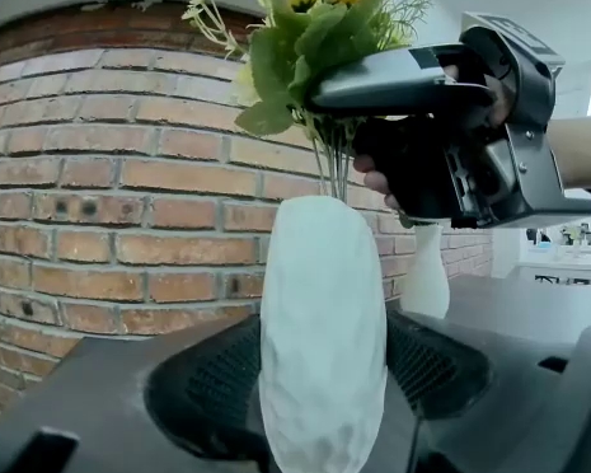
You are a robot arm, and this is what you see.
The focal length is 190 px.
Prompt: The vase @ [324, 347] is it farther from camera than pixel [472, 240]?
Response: No

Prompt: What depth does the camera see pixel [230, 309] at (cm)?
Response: Approx. 33.1 cm

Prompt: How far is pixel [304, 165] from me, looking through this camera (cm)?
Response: Approx. 37.9 cm

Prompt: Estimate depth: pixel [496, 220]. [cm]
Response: Approx. 8.0 cm

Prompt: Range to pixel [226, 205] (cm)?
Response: Approx. 32.6 cm

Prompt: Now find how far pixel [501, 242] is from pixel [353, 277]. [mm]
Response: Approx. 1595 mm

